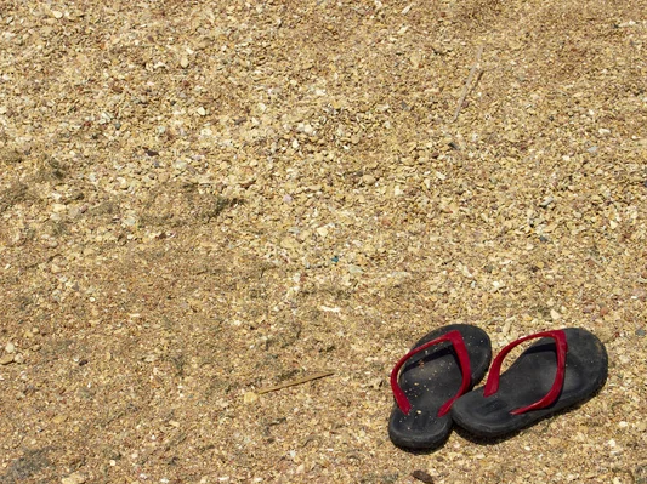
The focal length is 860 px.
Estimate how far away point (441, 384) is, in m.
2.38
